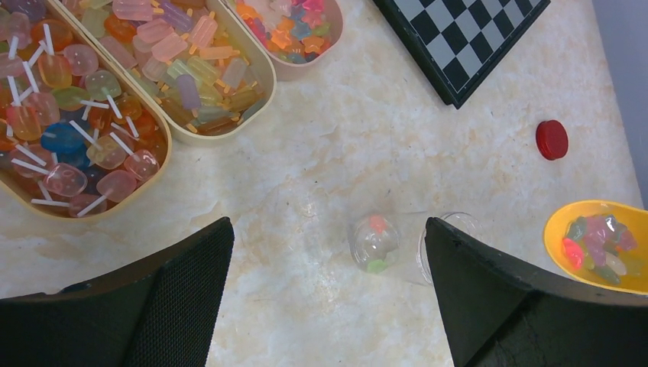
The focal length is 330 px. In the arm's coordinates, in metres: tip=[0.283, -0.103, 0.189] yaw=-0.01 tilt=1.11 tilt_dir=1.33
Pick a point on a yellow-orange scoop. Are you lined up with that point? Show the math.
Yellow-orange scoop: pixel (630, 215)
Spot straight below the gripper: (249, 236)
Gap right in the image ~ 0.228 m
Gap up in the image ~ 0.012 m
Image right, in the arm's axes = (cos(yaw), sin(yaw)) = (cos(-0.01), sin(-0.01)) = (1.000, -0.010)
Image up, in the arm's axes = (-sin(yaw), cos(yaw)) = (0.010, 1.000)
Move = gap right * image right + gap up * image up = 0.228 * (1.000, -0.010) + 0.012 * (0.010, 1.000) = (0.228, 0.010) m
Target = tip + move = (0.283, -0.103) + (0.228, 0.010) = (0.511, -0.093) m
Length of the move = sqrt(0.228**2 + 0.010**2) = 0.228 m
Lined up (within 0.02 m)? 0.228 >= 0.02, so no
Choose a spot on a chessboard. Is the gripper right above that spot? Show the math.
Chessboard: pixel (460, 34)
Spot straight below the gripper: (249, 236)
Gap right in the image ~ 0.257 m
Gap up in the image ~ 0.266 m
Image right, in the arm's axes = (cos(yaw), sin(yaw)) = (cos(-0.01), sin(-0.01)) = (1.000, -0.010)
Image up, in the arm's axes = (-sin(yaw), cos(yaw)) = (0.010, 1.000)
Move = gap right * image right + gap up * image up = 0.257 * (1.000, -0.010) + 0.266 * (0.010, 1.000) = (0.260, 0.263) m
Target = tip + move = (0.283, -0.103) + (0.260, 0.263) = (0.543, 0.160) m
Length of the move = sqrt(0.260**2 + 0.263**2) = 0.370 m
Lined up (within 0.02 m)? 0.370 >= 0.02, so no
